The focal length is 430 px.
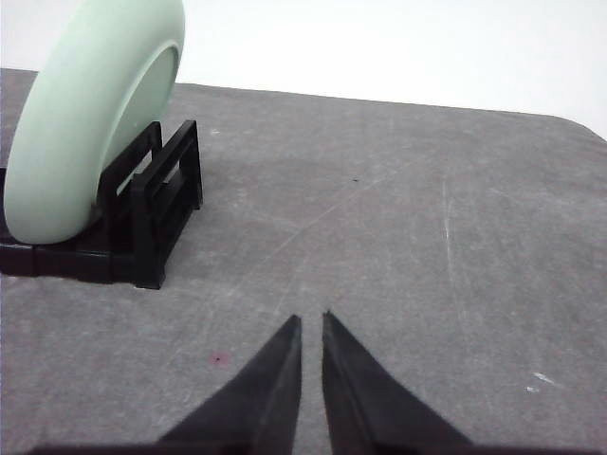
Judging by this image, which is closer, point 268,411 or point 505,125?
point 268,411

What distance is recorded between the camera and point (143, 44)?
9.18 inches

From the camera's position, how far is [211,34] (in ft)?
2.17

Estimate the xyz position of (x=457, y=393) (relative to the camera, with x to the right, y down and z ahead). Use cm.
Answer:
(8.3, 9.6, 24.6)

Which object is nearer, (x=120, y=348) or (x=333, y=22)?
(x=120, y=348)

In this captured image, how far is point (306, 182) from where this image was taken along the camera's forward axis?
44.7cm

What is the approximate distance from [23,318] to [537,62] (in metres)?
0.73

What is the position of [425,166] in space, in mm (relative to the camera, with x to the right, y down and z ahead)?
(134, -71, 507)

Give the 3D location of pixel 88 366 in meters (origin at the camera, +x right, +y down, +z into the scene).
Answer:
(-0.124, 0.078, 0.240)

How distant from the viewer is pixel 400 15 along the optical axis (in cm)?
63.8

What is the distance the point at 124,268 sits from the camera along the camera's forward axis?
293 millimetres

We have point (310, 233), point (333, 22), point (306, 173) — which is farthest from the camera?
point (333, 22)

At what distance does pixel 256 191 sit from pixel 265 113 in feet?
0.74

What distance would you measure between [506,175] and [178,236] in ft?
1.23

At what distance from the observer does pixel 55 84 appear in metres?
0.20

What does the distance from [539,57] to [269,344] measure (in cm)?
72.3

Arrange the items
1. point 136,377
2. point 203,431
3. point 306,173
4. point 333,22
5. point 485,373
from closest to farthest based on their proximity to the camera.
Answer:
point 203,431 → point 136,377 → point 485,373 → point 306,173 → point 333,22

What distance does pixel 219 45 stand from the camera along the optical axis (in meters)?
0.67

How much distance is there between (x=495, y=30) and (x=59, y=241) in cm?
64.6

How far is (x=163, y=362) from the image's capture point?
0.25 metres

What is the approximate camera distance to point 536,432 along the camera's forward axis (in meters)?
0.23

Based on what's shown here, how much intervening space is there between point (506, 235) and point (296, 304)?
21.7 cm

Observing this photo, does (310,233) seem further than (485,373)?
Yes
